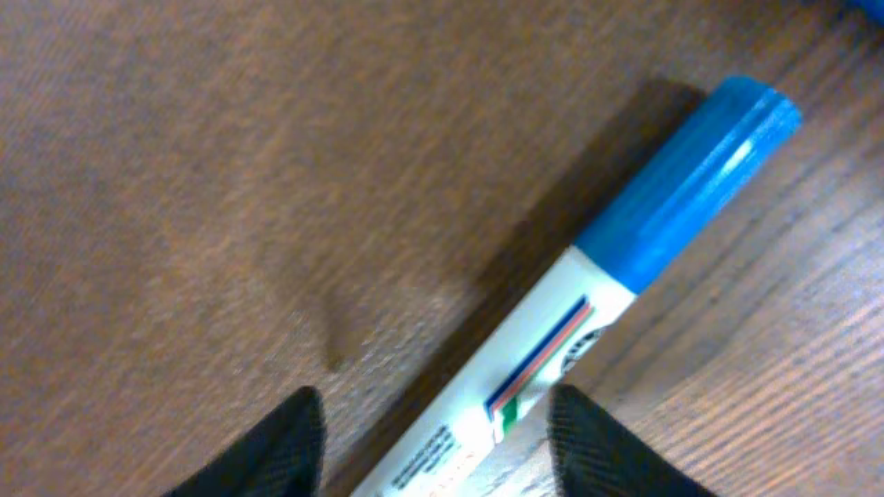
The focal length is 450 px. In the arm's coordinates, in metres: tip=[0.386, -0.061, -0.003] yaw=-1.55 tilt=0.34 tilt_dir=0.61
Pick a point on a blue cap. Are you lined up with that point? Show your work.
Blue cap: pixel (688, 184)
Spot straight below the gripper: (437, 408)
Error right in the picture ≈ 0.044 m
Error up in the picture ≈ 0.048 m
Picture right, in the arm's axes = (cos(yaw), sin(yaw)) = (cos(-1.55), sin(-1.55)) = (0.021, -1.000)
Picture up, in the arm's axes = (-sin(yaw), cos(yaw)) = (1.000, 0.021)
Move = error right × picture right + error up × picture up = 0.044 × (0.021, -1.000) + 0.048 × (1.000, 0.021) = (0.049, -0.043) m
New position = tip + move = (0.386, -0.061) + (0.049, -0.043) = (0.435, -0.104) m
Distance to move = √(0.049² + (-0.043)²) = 0.065 m
Lined up (within 0.02 m)? 0.065 ≥ 0.02, so no
